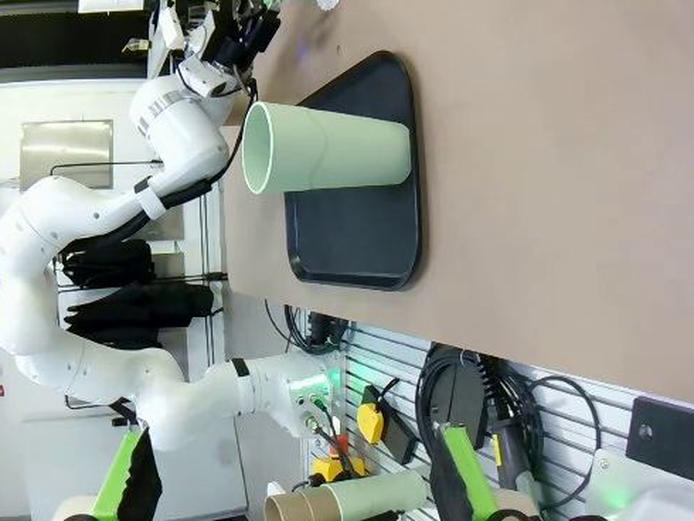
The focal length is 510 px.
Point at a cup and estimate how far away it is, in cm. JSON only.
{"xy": [296, 147], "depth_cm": 43.9}
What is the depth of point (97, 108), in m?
3.833
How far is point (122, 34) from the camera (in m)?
3.961
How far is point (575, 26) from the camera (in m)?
0.289
